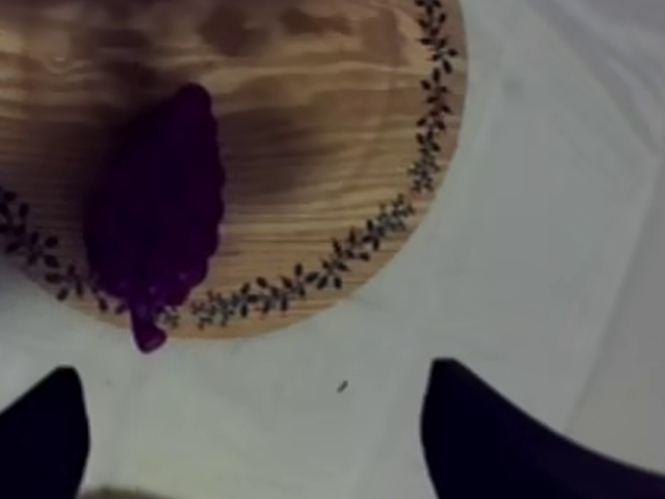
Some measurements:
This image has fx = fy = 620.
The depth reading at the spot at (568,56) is forty-one centimetres.
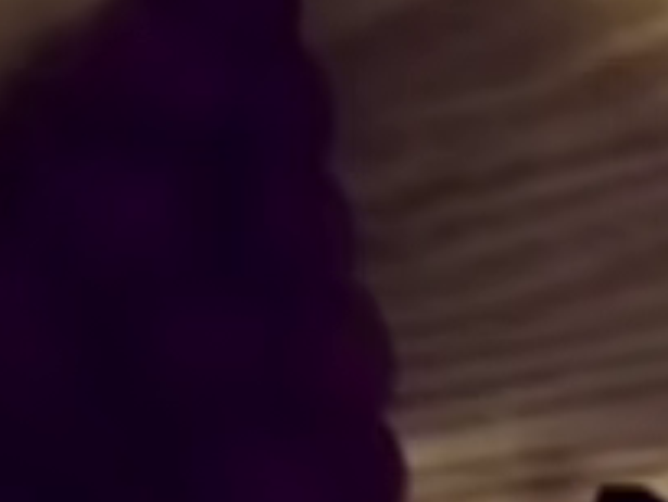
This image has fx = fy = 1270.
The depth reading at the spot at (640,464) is eighteen centimetres.
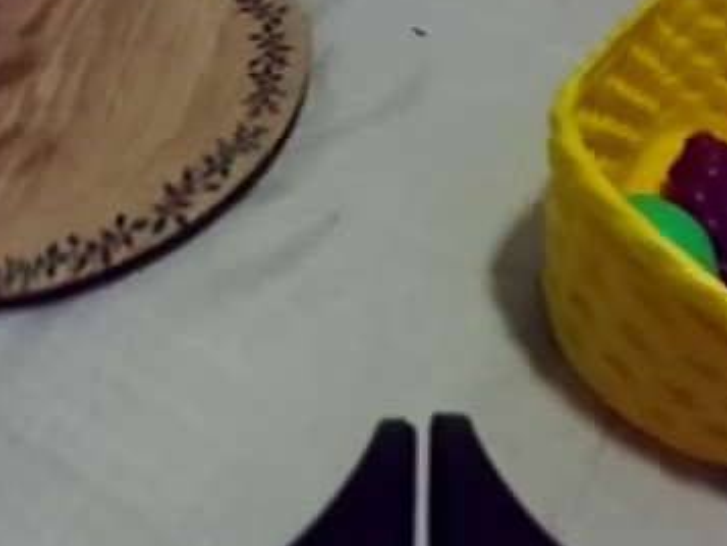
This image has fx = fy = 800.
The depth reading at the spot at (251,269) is thirty-three centimetres.
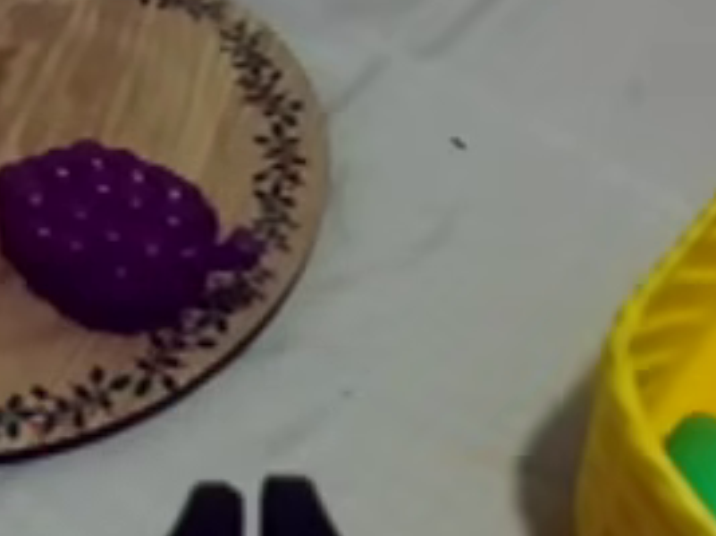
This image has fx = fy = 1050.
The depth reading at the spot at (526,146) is forty-nine centimetres.
